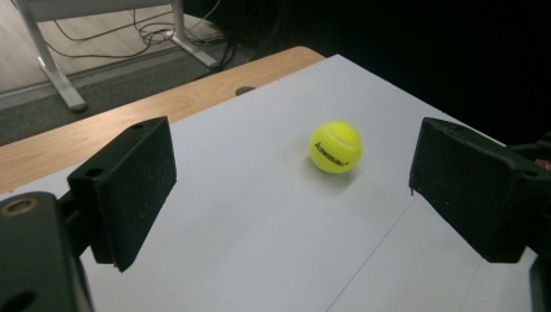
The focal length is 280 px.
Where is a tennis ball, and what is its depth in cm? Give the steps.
Location: (335, 139)
Opposite edges: (309, 147), (361, 147)
Size in the image = 361 − 309 = 52 px
True size ≈ 6.2 cm
Depth = focal length × true size / size in the image = 280 × 6.2 / 52 = 33.4 cm
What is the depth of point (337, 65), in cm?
59.3
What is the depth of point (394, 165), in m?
0.405
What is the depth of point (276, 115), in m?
0.443
